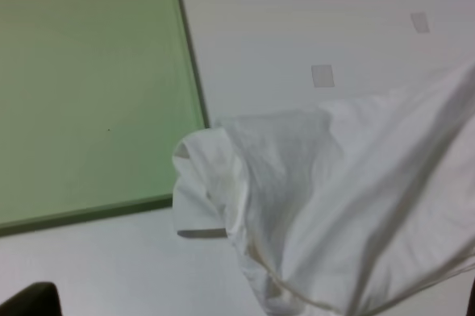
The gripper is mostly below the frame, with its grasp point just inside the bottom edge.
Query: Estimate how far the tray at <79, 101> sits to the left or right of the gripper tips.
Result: Left by 12.1 centimeters.
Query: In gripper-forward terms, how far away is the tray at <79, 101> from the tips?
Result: 25.0 centimeters.
